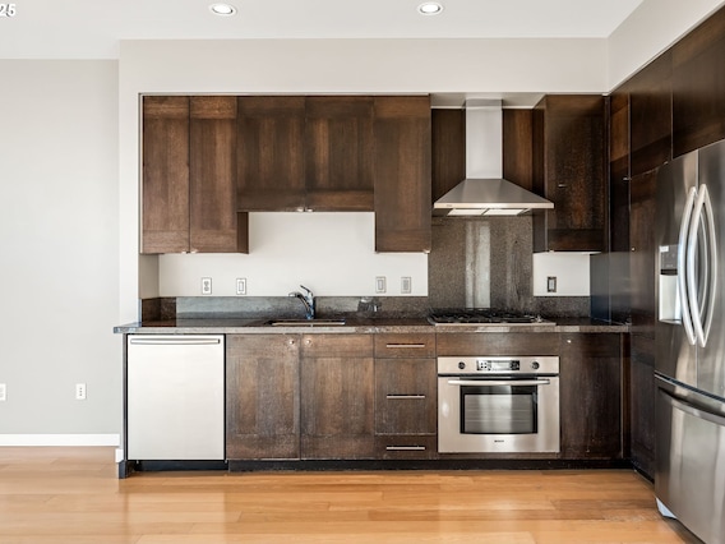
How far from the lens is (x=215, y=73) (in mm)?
3585

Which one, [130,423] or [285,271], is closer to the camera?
[130,423]

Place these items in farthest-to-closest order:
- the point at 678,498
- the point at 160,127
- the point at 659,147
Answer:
the point at 160,127
the point at 659,147
the point at 678,498

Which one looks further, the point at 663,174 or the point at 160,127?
the point at 160,127

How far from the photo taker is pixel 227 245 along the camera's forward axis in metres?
3.64

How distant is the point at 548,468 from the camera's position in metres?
3.38

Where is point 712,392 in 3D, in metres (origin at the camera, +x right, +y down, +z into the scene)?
(1.43, 0.49, 2.17)

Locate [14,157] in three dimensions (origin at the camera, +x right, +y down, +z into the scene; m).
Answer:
(-2.54, -0.83, 3.93)

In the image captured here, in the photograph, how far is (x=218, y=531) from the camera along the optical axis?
2.61 m

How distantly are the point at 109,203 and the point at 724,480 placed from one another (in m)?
3.99

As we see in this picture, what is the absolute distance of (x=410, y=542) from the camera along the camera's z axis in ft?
8.18

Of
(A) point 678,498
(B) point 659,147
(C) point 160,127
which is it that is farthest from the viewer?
(C) point 160,127

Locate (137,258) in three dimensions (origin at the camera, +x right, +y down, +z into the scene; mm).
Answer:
(-1509, -90, 3601)

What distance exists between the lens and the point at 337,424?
335cm

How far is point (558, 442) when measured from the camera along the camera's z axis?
10.9 ft

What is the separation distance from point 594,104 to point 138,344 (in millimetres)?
3346

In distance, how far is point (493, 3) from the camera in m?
3.11

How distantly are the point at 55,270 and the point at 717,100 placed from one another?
422 cm

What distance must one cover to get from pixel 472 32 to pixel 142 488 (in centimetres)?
349

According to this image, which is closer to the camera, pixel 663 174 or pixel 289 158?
pixel 663 174

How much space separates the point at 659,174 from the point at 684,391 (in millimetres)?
1057

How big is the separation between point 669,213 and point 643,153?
732 mm

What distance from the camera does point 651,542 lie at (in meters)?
2.49
